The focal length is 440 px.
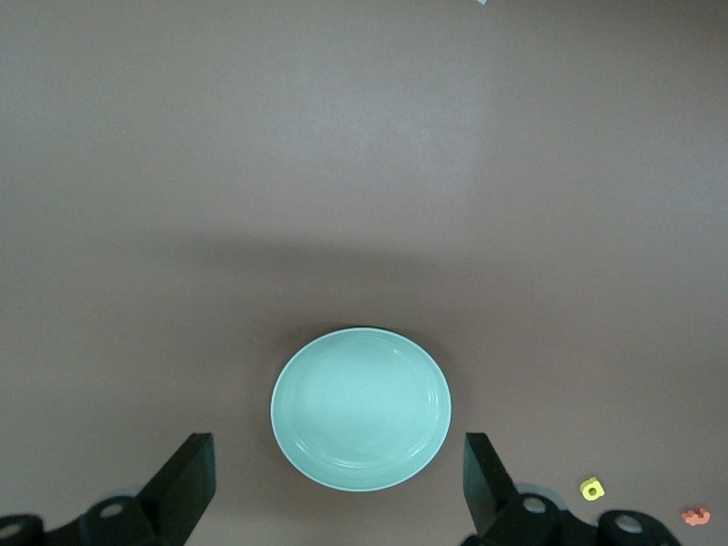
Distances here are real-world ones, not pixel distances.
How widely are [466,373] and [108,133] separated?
1.493ft

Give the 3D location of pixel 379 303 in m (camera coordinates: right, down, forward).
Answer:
(0.013, 0.028, 0.483)

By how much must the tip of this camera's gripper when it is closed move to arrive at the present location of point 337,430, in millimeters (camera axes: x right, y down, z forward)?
(-25, 114, 345)

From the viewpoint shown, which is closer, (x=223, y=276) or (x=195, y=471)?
(x=195, y=471)

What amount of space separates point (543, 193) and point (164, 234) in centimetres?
40.0

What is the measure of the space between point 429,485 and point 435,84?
456 mm

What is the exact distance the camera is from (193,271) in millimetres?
467

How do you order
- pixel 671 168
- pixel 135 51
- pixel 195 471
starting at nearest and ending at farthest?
pixel 195 471 < pixel 135 51 < pixel 671 168

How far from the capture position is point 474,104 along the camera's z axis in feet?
1.451

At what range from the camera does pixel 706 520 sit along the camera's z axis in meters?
0.551

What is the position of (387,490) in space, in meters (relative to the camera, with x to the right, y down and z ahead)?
(0.024, 0.259, 0.535)

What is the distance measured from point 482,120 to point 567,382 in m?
0.313

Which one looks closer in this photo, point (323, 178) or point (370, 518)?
point (323, 178)

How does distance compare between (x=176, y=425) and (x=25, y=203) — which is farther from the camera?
(x=176, y=425)

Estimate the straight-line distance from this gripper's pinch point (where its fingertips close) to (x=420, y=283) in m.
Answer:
0.328

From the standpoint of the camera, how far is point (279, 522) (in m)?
0.539

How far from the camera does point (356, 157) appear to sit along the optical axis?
1.473ft

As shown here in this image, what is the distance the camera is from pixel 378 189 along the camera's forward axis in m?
0.457

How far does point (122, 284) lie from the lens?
0.468 meters

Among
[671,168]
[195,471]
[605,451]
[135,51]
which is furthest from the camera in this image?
[605,451]

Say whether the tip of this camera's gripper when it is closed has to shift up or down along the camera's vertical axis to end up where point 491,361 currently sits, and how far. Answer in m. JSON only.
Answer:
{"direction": "down", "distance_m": 0.033}

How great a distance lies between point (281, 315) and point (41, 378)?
0.278 metres

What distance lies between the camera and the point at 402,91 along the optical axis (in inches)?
17.20

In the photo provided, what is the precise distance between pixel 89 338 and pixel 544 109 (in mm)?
541

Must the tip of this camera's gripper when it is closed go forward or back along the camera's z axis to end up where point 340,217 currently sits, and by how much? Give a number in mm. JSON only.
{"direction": "forward", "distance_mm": 297}

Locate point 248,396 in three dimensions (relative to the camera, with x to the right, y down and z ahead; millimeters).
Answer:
(-135, 135, 501)

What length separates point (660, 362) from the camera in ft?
1.679
